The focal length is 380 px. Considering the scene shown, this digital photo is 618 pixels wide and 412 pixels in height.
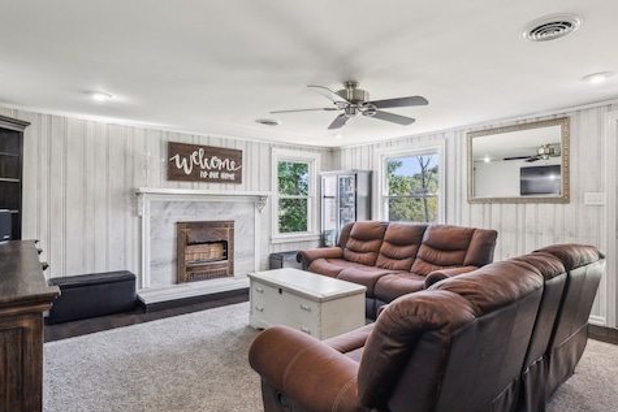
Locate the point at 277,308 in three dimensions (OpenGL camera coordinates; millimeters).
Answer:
(-263, -914, -3430)

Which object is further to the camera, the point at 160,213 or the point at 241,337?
the point at 160,213

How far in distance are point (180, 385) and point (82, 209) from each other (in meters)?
2.95

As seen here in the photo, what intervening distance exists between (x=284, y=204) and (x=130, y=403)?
14.0 feet

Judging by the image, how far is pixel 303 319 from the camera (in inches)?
123

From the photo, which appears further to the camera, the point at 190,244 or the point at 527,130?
the point at 190,244

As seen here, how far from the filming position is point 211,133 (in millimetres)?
5525

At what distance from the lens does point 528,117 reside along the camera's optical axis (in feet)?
13.2

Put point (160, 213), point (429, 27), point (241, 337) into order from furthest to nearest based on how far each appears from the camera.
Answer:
point (160, 213)
point (241, 337)
point (429, 27)

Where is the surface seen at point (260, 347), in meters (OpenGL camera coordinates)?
(-0.21, -0.64, -1.76)

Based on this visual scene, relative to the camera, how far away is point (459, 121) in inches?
174

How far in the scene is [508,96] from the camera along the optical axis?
3.37 meters

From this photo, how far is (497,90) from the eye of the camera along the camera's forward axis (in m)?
3.19

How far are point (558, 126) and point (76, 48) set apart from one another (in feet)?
14.2

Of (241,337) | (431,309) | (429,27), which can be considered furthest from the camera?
(241,337)

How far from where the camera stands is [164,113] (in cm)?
441

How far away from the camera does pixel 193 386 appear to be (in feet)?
8.60

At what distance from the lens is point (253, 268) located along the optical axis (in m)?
5.95

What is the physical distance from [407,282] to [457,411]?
90.7 inches

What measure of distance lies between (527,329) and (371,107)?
2002mm

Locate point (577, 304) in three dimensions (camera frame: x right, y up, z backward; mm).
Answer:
(1578, -583, -2081)

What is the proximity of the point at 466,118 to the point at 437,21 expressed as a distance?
2.53m

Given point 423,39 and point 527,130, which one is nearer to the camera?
point 423,39
